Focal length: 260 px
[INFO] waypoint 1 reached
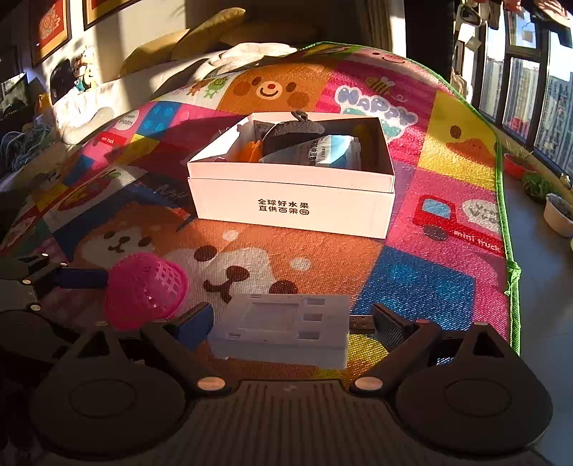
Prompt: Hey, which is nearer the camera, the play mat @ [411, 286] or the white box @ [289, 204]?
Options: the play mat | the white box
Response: the play mat

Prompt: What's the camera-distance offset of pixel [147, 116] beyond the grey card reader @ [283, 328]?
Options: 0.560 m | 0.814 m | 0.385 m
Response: 0.385 m

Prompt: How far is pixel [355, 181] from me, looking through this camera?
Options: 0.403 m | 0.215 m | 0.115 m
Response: 0.215 m

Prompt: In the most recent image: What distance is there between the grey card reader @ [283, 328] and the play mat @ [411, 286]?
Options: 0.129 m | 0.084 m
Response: 0.129 m

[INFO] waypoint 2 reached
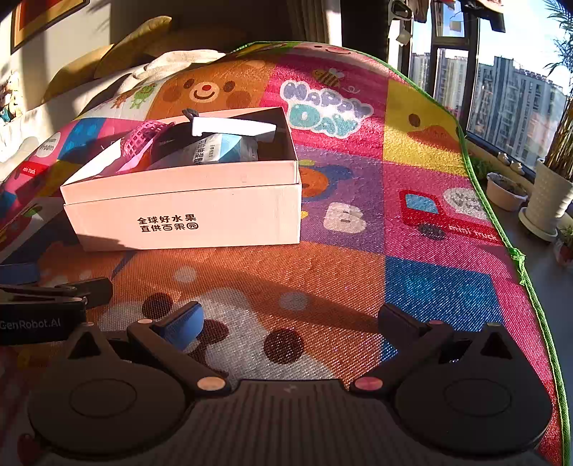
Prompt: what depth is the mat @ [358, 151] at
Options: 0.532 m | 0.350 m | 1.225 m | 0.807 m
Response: 0.350 m

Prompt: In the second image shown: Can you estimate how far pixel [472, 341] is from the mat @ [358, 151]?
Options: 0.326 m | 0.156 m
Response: 0.326 m

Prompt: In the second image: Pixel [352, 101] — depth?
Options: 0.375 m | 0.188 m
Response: 0.375 m

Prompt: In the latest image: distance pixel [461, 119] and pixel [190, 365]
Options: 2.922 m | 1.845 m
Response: 2.922 m

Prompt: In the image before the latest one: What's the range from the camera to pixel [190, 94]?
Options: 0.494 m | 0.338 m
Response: 0.494 m

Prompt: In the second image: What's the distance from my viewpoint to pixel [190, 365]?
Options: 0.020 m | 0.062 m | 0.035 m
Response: 0.062 m

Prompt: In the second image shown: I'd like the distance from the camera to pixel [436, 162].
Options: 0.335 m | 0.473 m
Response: 0.335 m

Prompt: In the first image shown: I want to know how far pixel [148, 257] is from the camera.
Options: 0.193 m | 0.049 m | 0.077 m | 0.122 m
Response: 0.193 m

